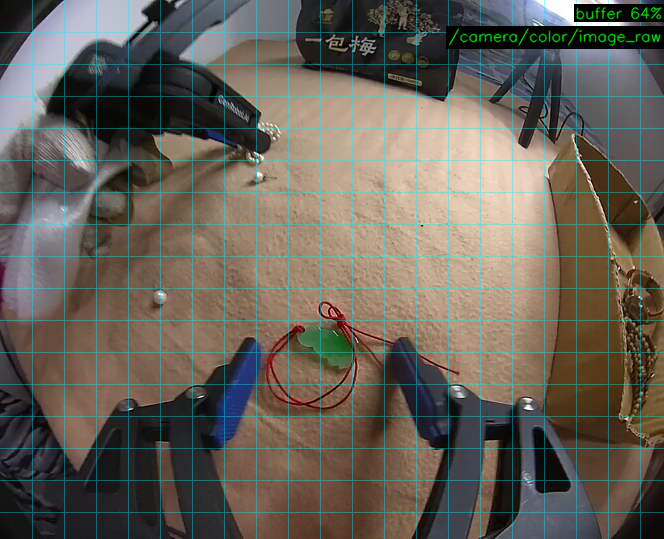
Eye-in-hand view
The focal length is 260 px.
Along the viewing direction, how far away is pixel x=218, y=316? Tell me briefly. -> Along the camera's viewing axis, pixel x=218, y=316 is 13.2 centimetres out.
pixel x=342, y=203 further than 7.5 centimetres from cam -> yes
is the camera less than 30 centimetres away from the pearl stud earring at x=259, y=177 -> yes
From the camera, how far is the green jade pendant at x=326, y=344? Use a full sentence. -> From the viewpoint of this photo, the green jade pendant at x=326, y=344 is 12.1 centimetres away.
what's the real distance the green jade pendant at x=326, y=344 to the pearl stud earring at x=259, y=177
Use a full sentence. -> The segment joining the green jade pendant at x=326, y=344 and the pearl stud earring at x=259, y=177 has a length of 12.7 centimetres.
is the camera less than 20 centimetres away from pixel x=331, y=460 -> yes
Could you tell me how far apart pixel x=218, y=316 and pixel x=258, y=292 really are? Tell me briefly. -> distance from pixel x=218, y=316 to pixel x=258, y=292 is roughly 2.7 centimetres
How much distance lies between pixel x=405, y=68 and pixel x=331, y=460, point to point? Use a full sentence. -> Measured point to point, pixel x=405, y=68 and pixel x=331, y=460 are 39.4 centimetres apart.
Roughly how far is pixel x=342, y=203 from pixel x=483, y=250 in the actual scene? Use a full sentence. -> The actual distance between pixel x=342, y=203 and pixel x=483, y=250 is close to 9.8 centimetres.
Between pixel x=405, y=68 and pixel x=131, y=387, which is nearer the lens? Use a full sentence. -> Pixel x=131, y=387 and pixel x=405, y=68 differ in depth, and the closer of them is pixel x=131, y=387.
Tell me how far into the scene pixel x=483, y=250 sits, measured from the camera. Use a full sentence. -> From the viewpoint of this photo, pixel x=483, y=250 is 14.3 centimetres away.
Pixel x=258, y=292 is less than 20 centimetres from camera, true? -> yes
